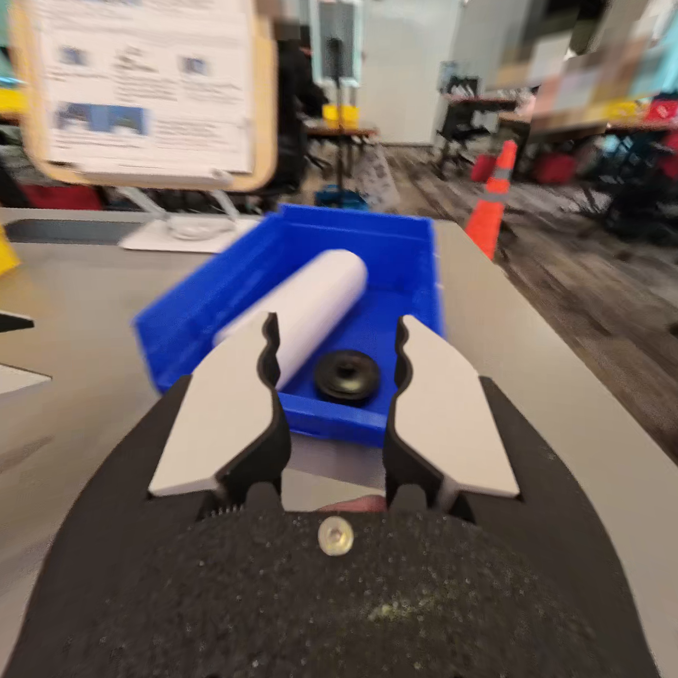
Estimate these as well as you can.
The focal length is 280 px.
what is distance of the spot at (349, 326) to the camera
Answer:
Approximately 359 millimeters
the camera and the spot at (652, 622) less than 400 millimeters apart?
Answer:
Yes
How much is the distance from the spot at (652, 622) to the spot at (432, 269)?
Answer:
Approximately 265 millimeters
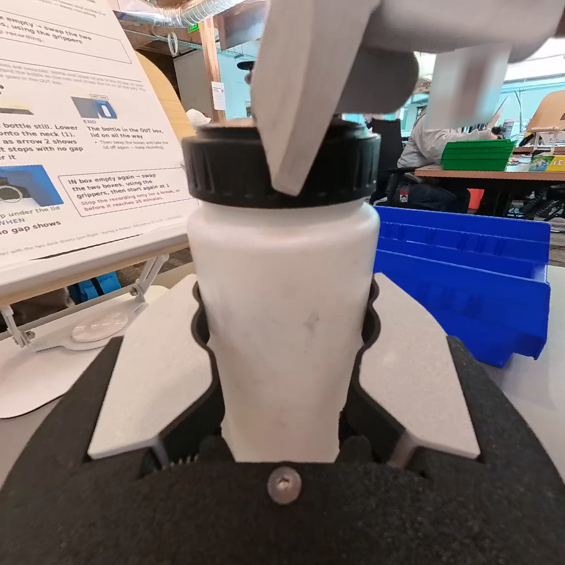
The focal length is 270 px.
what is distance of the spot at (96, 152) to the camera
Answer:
Approximately 277 millimeters
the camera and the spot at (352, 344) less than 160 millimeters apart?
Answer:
Yes
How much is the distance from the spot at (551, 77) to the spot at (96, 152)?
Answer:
Approximately 5923 millimeters
